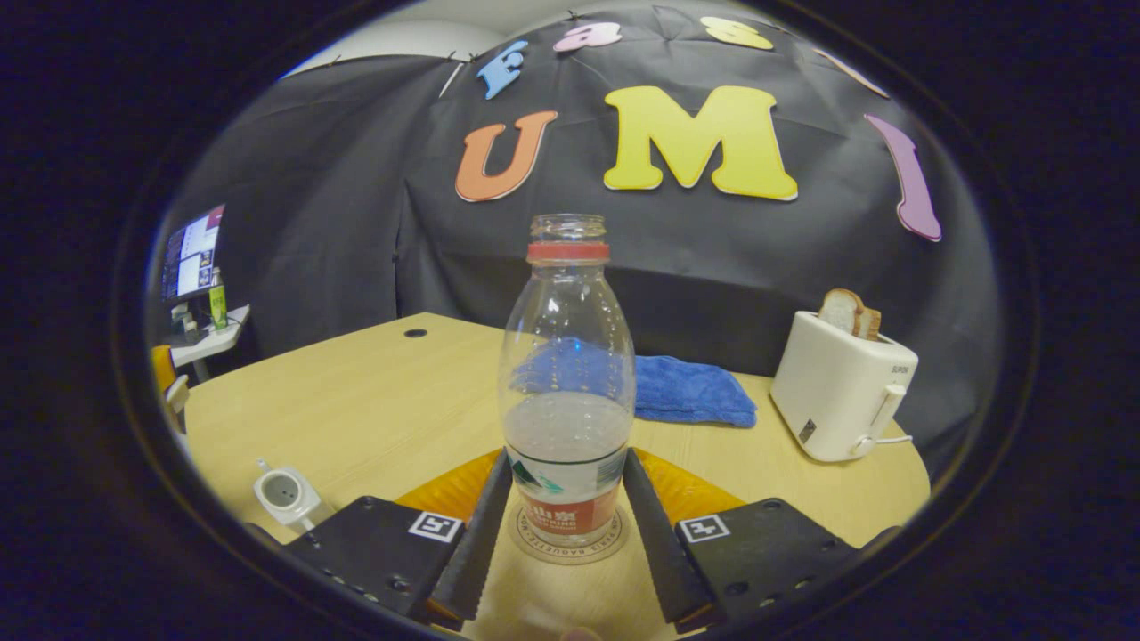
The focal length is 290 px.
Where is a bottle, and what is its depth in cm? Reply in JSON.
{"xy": [567, 345], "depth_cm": 9.7}
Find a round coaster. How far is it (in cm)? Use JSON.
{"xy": [548, 553], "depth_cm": 13.9}
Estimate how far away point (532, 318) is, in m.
0.101
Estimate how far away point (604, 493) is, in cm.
12.2
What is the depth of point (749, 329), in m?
0.417
